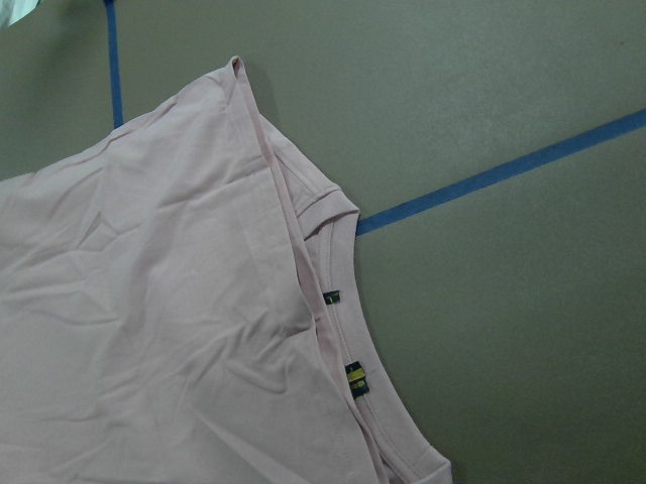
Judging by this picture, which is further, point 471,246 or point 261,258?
point 261,258

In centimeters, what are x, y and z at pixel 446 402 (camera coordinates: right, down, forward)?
(6.5, 8.7, 24.9)

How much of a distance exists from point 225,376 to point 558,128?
0.832 feet

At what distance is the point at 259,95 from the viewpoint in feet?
1.21

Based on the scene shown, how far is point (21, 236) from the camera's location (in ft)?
1.32

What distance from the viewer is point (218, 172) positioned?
0.35 metres

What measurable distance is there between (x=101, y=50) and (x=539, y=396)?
47.8cm

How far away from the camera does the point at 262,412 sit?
0.28 metres

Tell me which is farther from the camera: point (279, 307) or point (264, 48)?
point (264, 48)

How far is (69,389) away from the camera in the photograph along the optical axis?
0.33 meters

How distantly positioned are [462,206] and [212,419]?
202mm

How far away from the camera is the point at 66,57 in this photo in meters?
0.48

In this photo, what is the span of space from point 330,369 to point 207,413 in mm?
85

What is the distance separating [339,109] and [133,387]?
240 millimetres

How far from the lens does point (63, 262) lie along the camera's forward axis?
376 mm

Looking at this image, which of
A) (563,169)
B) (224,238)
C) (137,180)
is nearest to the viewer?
(563,169)

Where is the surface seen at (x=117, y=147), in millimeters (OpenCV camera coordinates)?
(-178, -80, 401)

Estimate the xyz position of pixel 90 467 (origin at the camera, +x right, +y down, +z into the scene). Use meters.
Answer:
(-0.153, 0.149, 0.304)

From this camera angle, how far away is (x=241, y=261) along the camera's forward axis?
32.1 centimetres

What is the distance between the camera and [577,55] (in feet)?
0.95

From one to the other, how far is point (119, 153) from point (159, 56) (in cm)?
10.1

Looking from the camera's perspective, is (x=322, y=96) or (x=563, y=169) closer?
(x=563, y=169)

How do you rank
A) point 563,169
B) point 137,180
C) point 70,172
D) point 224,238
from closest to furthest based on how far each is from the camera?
1. point 563,169
2. point 224,238
3. point 137,180
4. point 70,172
